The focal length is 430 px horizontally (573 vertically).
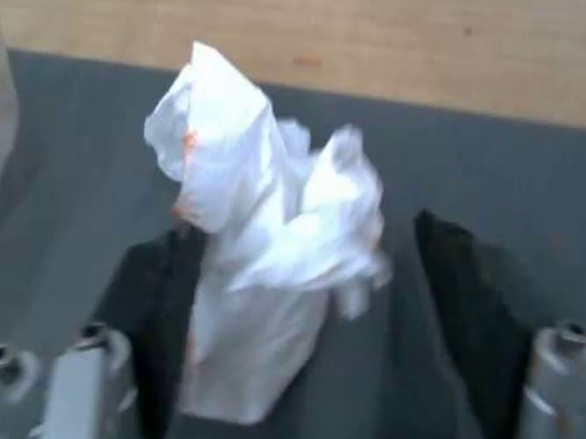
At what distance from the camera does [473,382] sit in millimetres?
94

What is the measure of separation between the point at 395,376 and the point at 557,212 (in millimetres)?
82

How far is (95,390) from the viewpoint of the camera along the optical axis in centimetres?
6.4

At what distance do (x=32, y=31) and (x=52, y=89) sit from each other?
0.141 feet

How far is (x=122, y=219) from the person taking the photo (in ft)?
0.448

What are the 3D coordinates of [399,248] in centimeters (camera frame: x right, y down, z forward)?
(3.5, 0.7, 13.9)

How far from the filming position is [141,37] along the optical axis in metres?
0.193

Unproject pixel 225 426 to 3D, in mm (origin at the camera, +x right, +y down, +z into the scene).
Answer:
(-17, 40, 107)

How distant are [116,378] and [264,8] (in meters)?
0.173

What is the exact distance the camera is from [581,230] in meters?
0.149

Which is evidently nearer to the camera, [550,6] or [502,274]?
[502,274]

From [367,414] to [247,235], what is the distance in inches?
1.91

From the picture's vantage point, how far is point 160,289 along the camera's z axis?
0.280 feet

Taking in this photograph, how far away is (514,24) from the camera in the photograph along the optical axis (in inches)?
8.56

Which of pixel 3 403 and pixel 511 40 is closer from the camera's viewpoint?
pixel 3 403

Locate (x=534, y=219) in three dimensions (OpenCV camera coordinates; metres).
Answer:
(0.084, 0.000, 0.149)

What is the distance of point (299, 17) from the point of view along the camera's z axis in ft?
0.684

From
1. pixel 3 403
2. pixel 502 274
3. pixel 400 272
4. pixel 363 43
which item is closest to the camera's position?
pixel 3 403

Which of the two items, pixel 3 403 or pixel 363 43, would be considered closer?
pixel 3 403

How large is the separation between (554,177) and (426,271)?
7.5 cm

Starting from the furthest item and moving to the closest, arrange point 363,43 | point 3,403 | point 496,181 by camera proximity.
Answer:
point 363,43 → point 496,181 → point 3,403

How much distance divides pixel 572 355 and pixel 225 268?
7.1 cm

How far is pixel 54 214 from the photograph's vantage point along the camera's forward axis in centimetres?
13.6
